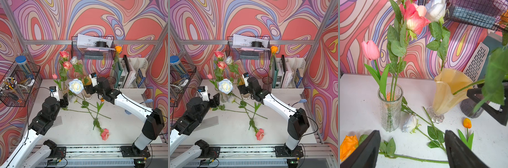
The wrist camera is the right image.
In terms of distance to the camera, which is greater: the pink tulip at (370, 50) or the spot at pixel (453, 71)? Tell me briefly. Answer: The spot at pixel (453, 71) is further away.
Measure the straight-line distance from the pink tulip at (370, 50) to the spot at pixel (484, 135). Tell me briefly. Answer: It's about 57.9cm.
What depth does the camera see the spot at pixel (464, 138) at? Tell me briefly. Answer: Approximately 44.0cm.
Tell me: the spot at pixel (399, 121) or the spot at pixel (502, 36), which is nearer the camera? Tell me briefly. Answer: That's the spot at pixel (399, 121).
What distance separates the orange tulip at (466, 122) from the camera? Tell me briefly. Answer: It's about 48.3cm away.
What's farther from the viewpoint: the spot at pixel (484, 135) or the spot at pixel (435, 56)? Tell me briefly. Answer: The spot at pixel (435, 56).
